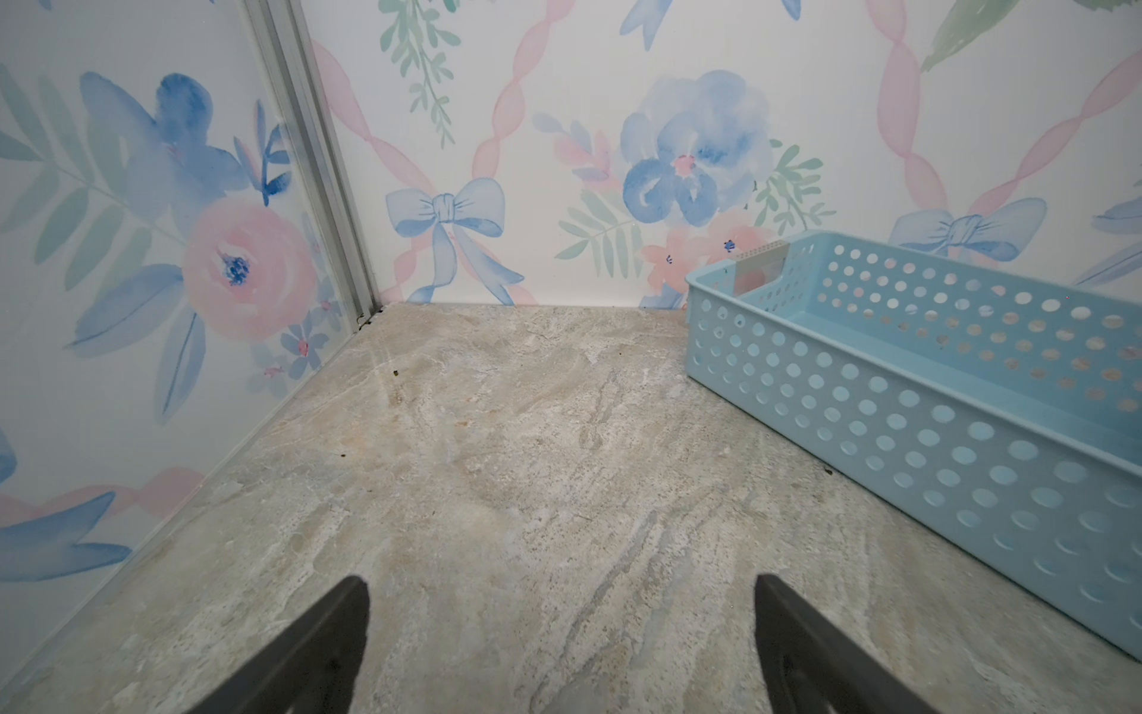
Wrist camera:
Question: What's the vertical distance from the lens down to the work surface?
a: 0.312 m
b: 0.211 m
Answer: b

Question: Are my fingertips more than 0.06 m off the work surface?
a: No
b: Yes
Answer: b

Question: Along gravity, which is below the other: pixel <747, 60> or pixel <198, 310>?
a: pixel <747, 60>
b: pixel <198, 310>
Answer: b

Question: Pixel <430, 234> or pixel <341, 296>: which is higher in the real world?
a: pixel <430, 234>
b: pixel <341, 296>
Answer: a

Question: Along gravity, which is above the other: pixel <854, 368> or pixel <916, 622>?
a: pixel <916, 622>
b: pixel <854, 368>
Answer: b

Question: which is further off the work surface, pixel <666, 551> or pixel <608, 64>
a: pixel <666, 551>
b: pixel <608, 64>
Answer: b

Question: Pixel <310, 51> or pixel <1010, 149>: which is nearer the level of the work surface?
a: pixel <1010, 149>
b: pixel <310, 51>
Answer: a

